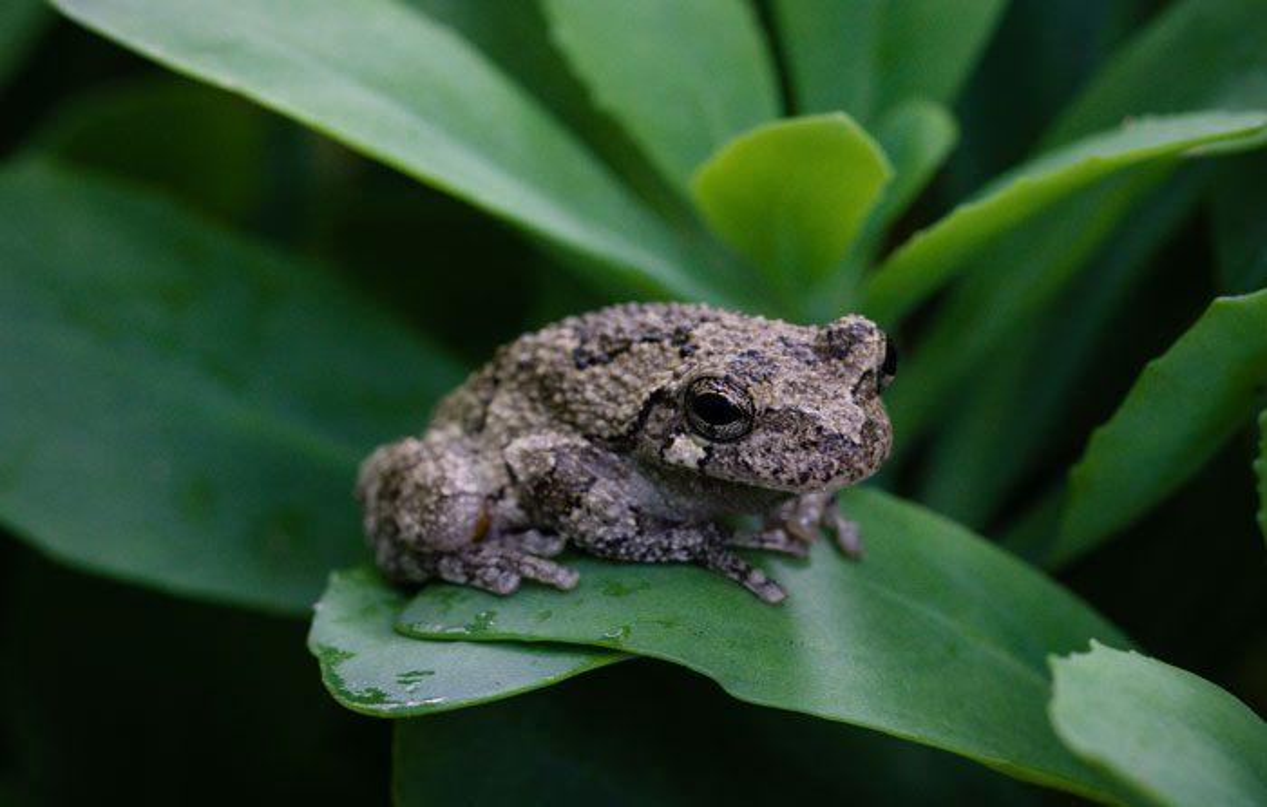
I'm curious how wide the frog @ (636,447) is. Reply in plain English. Roughly 1.9 centimeters.
